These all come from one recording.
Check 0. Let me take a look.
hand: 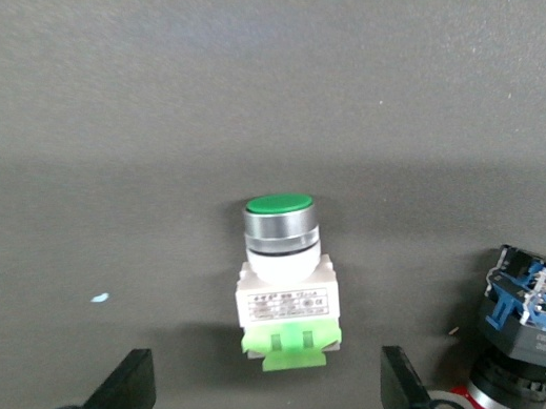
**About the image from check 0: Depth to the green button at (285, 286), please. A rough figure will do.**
146 millimeters

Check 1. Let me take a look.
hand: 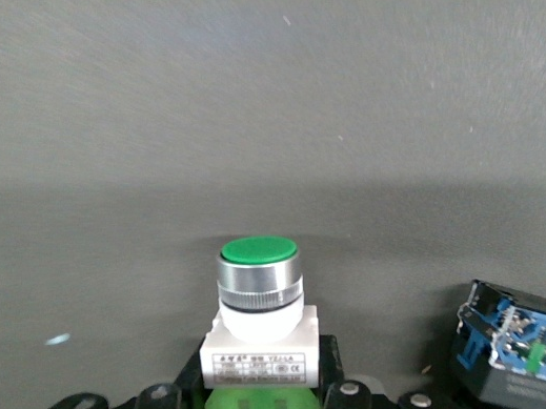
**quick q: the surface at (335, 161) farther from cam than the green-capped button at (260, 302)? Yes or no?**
Yes

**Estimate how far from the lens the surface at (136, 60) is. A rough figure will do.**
152 millimeters

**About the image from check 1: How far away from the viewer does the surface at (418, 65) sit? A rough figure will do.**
150 millimeters

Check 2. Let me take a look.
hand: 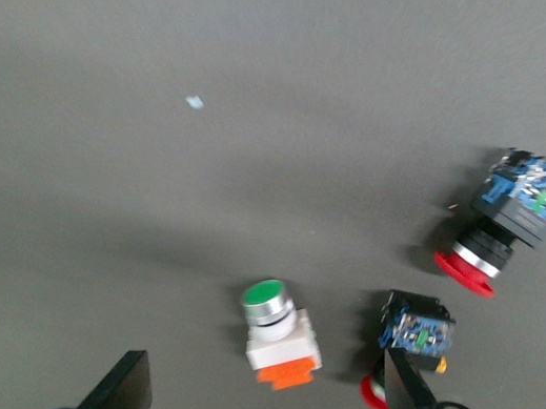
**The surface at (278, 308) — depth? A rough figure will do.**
232 millimeters

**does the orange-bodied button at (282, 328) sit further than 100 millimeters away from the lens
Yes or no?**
Yes

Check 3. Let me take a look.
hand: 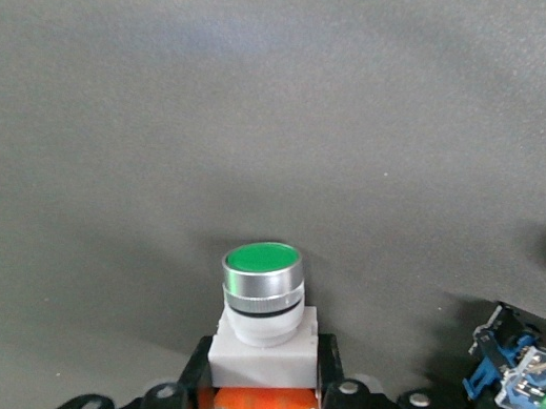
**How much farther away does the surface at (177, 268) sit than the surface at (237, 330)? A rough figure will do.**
24 millimeters

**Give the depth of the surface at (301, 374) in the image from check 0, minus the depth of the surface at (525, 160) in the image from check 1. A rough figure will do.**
31 millimeters

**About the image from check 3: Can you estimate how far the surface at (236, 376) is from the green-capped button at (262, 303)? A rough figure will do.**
30 millimeters

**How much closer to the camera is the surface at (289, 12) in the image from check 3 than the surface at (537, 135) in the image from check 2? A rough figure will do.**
92 millimeters

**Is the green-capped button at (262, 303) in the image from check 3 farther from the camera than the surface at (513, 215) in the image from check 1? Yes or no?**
No

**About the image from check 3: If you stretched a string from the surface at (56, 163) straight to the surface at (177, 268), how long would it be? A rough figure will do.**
59 millimeters

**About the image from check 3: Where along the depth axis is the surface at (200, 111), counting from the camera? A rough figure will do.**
141 millimeters

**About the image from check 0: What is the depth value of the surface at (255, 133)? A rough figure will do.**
161 millimeters

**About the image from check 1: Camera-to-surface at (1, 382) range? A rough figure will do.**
176 millimeters

